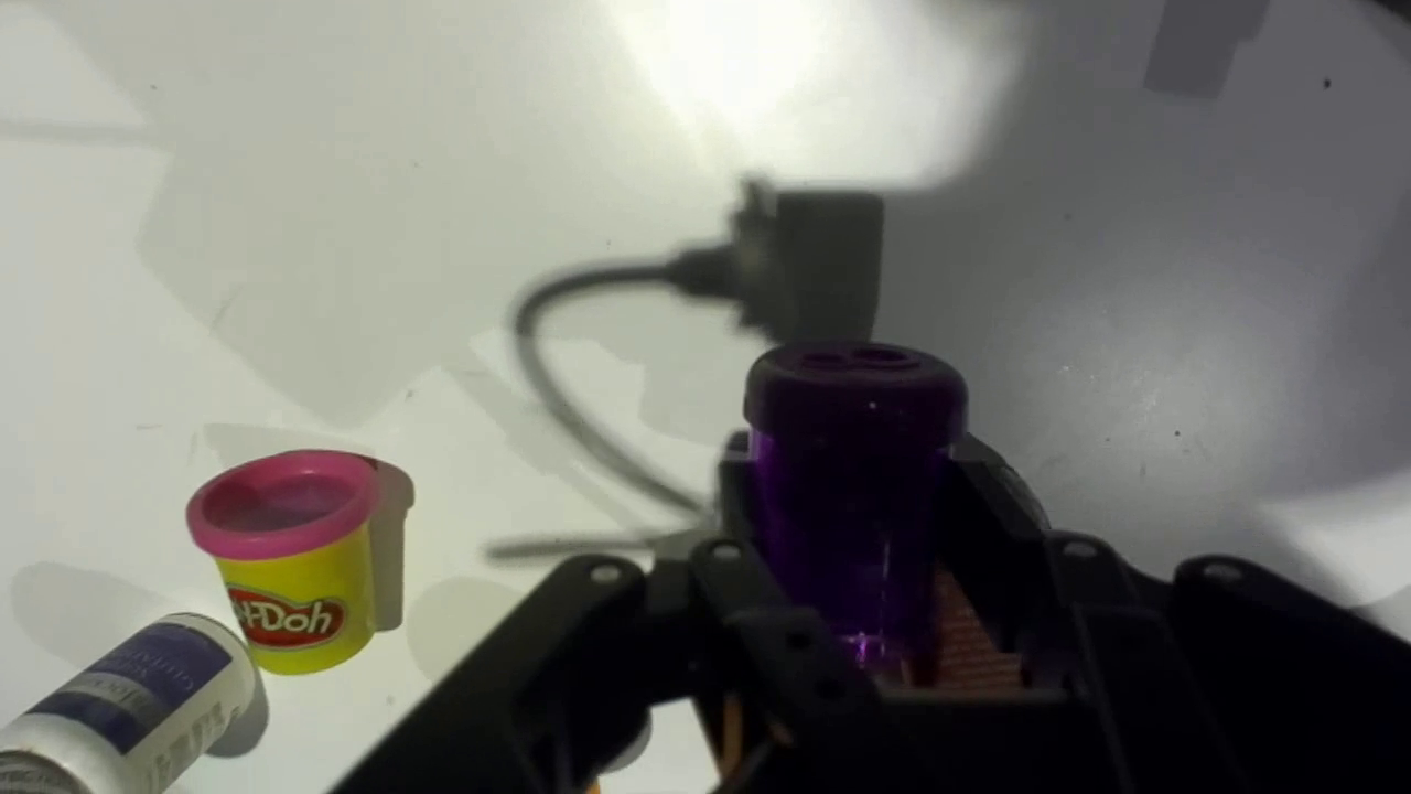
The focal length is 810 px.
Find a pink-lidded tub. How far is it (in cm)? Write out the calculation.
Location: (291, 568)
Opposite edges: (282, 453), (282, 673)
Span in pixels = 673 − 453 = 220 px
True span ≈ 6.7 cm
Depth = focal length × true span / span in pixels = 810 × 6.7 / 220 = 24.7 cm
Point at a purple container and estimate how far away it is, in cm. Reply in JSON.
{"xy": [854, 404], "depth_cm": 15.0}
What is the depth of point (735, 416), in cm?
24.5
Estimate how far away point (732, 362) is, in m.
0.240
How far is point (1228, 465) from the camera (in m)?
0.230
